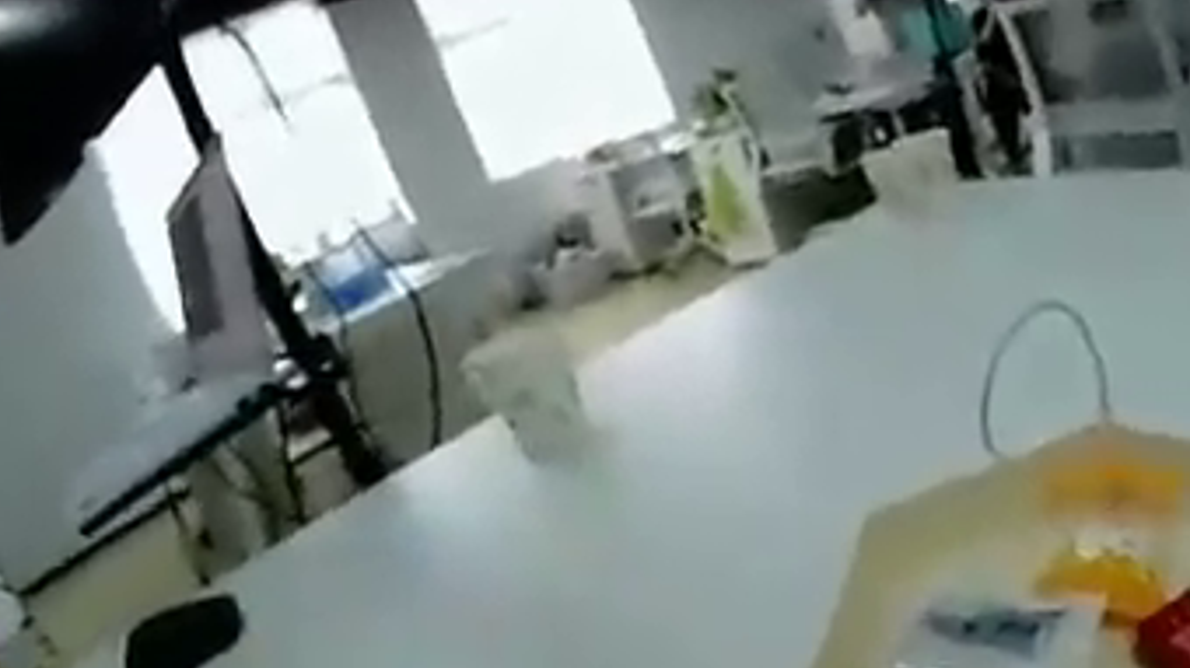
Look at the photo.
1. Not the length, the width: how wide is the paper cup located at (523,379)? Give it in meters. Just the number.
0.065
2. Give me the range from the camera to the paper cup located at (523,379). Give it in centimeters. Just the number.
52.6
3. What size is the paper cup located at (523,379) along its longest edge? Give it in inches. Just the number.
3.7
